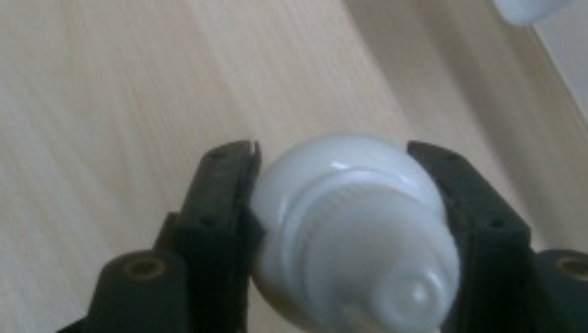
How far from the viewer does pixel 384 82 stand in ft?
0.588

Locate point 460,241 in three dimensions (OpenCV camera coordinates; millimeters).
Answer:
(25, 11, 79)

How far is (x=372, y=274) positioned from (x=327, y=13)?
13.1 cm

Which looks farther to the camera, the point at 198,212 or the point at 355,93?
the point at 355,93

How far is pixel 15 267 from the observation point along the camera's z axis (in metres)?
0.167

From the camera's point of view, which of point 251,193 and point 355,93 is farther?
point 355,93

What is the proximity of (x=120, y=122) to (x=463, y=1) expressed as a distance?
0.126 metres

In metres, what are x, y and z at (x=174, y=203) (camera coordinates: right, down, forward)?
(-0.040, 0.012, 0.172)

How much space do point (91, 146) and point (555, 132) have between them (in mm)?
160

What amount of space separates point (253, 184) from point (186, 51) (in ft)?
0.306

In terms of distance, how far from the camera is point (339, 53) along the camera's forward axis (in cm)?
17.8

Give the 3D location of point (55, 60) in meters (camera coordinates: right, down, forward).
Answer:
(-0.080, -0.036, 0.170)

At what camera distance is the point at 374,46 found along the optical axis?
17.9 cm

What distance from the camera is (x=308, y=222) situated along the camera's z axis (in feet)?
0.246

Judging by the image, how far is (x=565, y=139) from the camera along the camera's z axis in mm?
184

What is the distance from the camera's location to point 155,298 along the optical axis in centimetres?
6.4

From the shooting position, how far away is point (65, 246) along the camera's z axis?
169mm

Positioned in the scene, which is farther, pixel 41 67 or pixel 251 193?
pixel 41 67

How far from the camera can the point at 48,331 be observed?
0.549ft

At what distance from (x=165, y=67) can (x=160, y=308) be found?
4.92 inches
